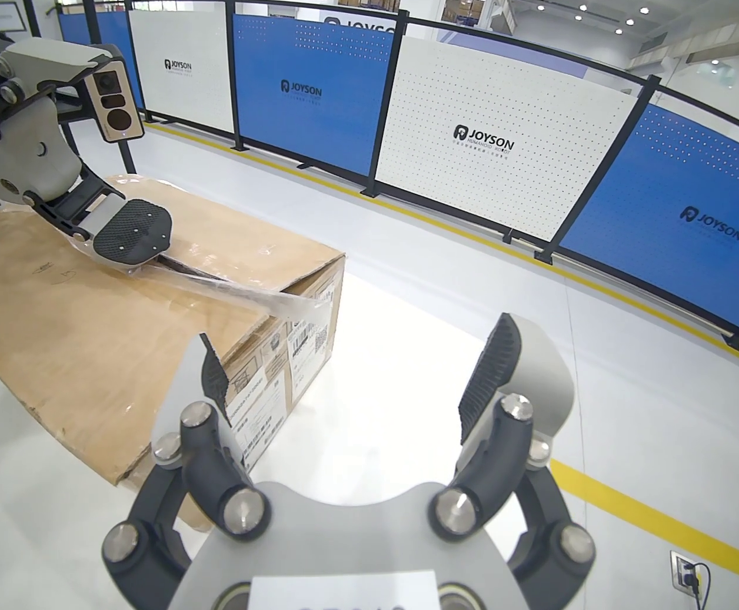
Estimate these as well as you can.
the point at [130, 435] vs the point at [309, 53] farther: the point at [309, 53]
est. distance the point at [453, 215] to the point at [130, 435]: 2.4 m
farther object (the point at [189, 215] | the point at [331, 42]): the point at [331, 42]
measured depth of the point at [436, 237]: 2.0 m
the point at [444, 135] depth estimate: 2.0 m
